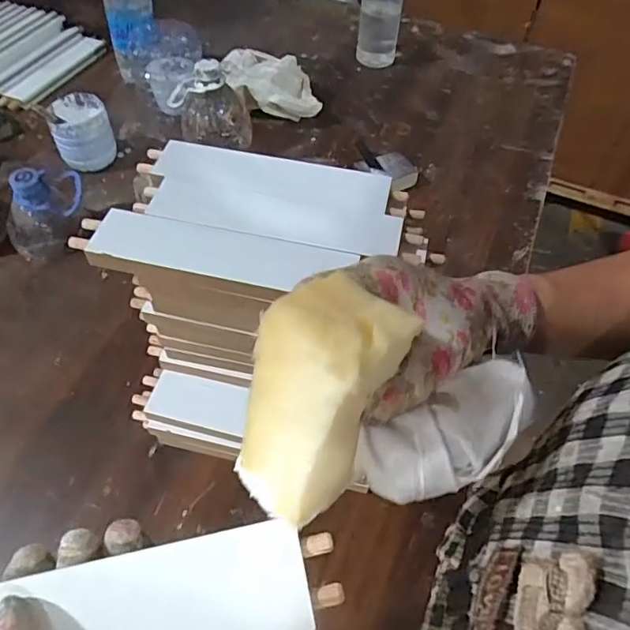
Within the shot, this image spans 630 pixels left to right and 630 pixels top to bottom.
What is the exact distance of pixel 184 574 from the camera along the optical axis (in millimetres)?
224

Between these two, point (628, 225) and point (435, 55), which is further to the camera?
point (628, 225)

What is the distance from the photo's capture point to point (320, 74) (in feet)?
2.798

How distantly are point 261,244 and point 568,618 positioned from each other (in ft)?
0.949

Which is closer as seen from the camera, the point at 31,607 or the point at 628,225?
the point at 31,607

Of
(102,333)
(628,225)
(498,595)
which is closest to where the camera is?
(498,595)

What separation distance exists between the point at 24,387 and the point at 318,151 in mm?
461

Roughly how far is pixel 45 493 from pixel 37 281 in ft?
0.820

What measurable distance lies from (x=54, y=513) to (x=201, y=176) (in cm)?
30.3

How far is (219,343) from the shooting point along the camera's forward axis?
1.442ft

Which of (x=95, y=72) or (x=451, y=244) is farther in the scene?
(x=95, y=72)

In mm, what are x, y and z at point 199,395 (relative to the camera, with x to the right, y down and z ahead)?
(-102, 71, 472)

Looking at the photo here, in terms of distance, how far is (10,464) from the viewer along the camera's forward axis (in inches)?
18.44

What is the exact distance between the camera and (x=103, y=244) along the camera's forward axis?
0.385 meters

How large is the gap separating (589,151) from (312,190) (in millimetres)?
1401

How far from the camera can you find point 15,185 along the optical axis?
57.8 centimetres

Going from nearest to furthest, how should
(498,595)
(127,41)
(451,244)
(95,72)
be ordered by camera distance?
(498,595) → (451,244) → (127,41) → (95,72)

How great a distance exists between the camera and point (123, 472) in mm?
471

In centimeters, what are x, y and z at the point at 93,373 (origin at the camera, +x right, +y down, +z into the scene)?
(-22.0, 5.8, 53.3)

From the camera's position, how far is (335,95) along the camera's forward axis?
32.81 inches

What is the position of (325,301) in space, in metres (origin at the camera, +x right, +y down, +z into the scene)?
(0.004, -0.006, 0.216)

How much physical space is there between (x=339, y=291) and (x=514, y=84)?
2.610 ft

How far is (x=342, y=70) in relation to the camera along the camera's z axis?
34.37 inches
